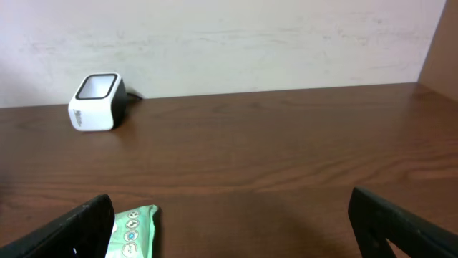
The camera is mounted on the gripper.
from the fingertips, is the teal packet @ (134,229) under 130 millimetres away
Reply YES or NO. Answer: NO
